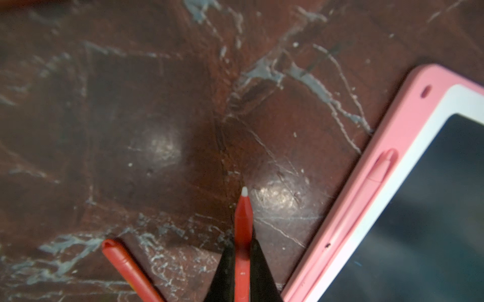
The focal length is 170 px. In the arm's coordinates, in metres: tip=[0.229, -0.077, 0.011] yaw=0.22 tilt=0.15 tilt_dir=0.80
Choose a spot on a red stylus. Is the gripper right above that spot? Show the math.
Red stylus: at (242, 224)
Going straight down, the gripper lands at: (241, 246)
Error right in the picture: about 0.000 m
Error up in the picture: about 0.018 m
Picture right, in the arm's axes = (cos(yaw), sin(yaw)) = (cos(0.22), sin(0.22)) = (0.976, 0.218)
Picture up, in the arm's axes = (-sin(yaw), cos(yaw)) = (-0.218, 0.976)
Move = error right * picture right + error up * picture up = 0.000 * (0.976, 0.218) + 0.018 * (-0.218, 0.976) = (-0.004, 0.018) m
Target = tip + move = (0.229, -0.077) + (-0.004, 0.018) = (0.225, -0.059) m
Distance to move = sqrt((-0.004)^2 + 0.018^2) = 0.018 m
Lined up (within 0.02 m)? 0.018 < 0.02, so yes
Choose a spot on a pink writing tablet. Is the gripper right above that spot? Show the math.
Pink writing tablet: at (351, 209)
Going straight down, the gripper lands at: (241, 246)
Error right in the picture: about 0.055 m
Error up in the picture: about 0.023 m
Picture right, in the arm's axes = (cos(yaw), sin(yaw)) = (cos(0.22), sin(0.22)) = (0.976, 0.218)
Picture up, in the arm's axes = (-sin(yaw), cos(yaw)) = (-0.218, 0.976)
Move = error right * picture right + error up * picture up = 0.055 * (0.976, 0.218) + 0.023 * (-0.218, 0.976) = (0.049, 0.034) m
Target = tip + move = (0.229, -0.077) + (0.049, 0.034) = (0.278, -0.043) m
Distance to move = sqrt(0.049^2 + 0.034^2) = 0.060 m
Lined up (within 0.02 m)? 0.060 >= 0.02, so no
